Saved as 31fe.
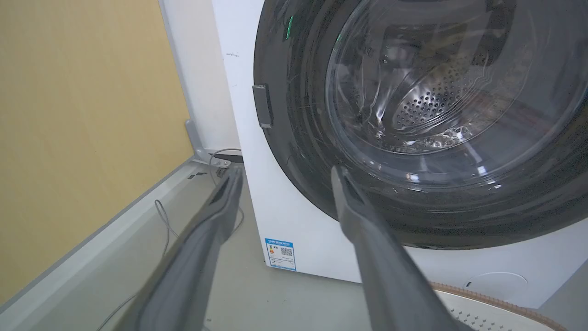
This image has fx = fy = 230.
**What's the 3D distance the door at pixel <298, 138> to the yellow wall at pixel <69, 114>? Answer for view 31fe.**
Approximately 26.5 inches

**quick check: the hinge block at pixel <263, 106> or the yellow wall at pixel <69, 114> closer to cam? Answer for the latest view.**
The hinge block

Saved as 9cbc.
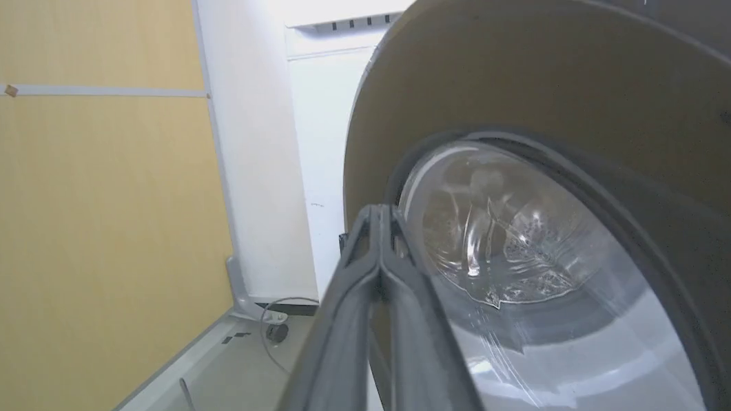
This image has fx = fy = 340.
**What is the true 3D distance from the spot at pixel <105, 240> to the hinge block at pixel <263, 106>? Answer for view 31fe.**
Approximately 31.1 inches

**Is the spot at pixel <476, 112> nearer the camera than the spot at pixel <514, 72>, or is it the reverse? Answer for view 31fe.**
The spot at pixel <514, 72>

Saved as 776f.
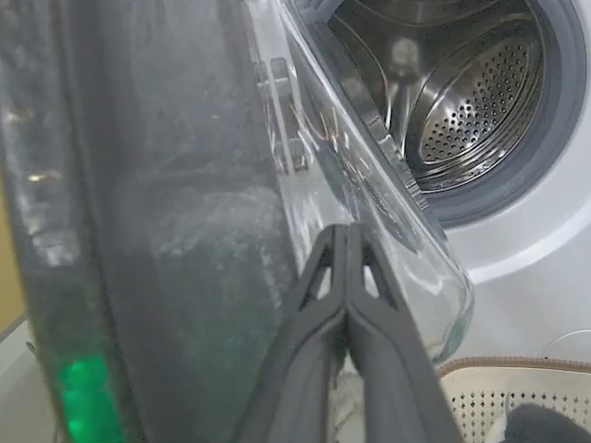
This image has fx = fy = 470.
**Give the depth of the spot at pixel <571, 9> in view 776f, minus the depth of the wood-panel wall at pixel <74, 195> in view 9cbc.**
-10.3 inches

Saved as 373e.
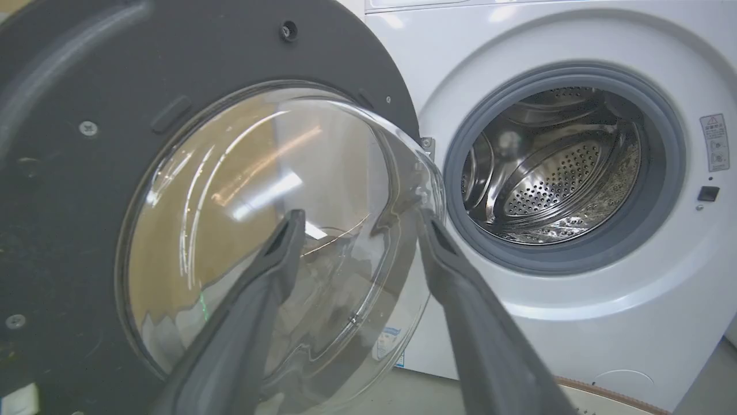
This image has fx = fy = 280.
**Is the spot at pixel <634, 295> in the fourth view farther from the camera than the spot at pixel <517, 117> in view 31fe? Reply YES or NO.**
YES

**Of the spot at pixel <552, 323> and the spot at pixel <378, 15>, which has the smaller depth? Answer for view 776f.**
The spot at pixel <552, 323>

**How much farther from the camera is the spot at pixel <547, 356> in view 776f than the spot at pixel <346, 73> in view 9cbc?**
7.6 inches

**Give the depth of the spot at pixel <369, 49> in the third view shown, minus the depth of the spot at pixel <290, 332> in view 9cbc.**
-10.6 inches

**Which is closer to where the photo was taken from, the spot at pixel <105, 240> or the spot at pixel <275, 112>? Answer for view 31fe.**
The spot at pixel <275, 112>

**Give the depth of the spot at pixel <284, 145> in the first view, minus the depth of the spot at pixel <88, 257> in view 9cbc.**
-15.2 inches

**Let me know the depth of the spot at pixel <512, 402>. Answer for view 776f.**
Approximately 22.2 inches

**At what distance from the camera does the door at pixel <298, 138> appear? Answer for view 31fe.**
Approximately 13.4 inches

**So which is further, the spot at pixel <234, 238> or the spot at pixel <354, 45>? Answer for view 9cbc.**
The spot at pixel <234, 238>

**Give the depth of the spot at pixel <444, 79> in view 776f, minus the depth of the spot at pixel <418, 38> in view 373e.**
17.4 inches

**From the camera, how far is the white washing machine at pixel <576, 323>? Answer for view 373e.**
Approximately 18.7 inches

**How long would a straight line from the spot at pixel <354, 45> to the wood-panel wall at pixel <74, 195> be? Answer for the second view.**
Approximately 26.2 inches

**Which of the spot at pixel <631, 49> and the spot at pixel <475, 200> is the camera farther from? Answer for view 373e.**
The spot at pixel <475, 200>

